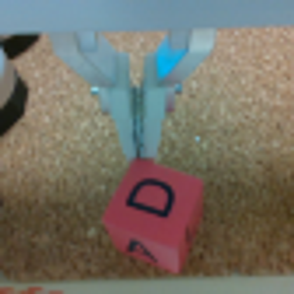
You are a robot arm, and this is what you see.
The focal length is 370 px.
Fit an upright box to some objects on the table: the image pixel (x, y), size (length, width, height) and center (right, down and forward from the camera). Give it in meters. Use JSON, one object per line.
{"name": "red letter cube", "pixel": [155, 215], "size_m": [0.040, 0.038, 0.036], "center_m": [0.005, 0.032, 0.176]}

